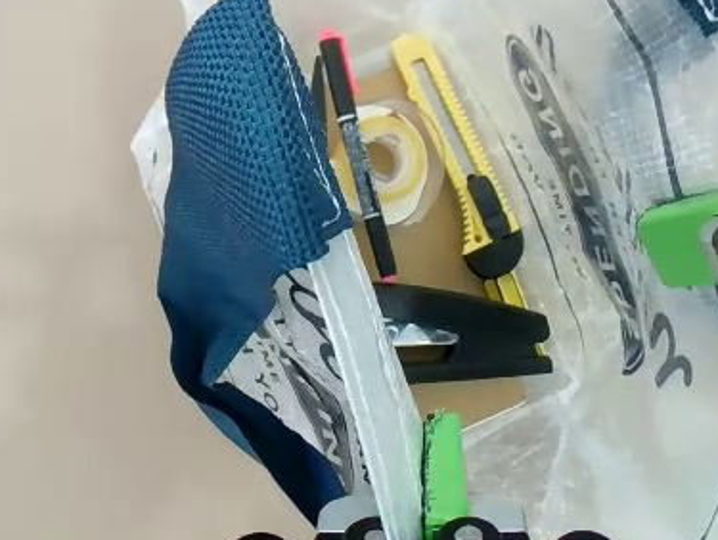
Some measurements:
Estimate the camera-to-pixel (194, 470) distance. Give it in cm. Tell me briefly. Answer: The depth is 36.8 centimetres.
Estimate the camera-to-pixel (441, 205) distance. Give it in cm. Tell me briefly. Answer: The depth is 39.2 centimetres.
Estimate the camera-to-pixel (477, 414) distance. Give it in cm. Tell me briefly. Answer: The depth is 39.7 centimetres.
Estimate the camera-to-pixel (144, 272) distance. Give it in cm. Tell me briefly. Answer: The depth is 36.1 centimetres.
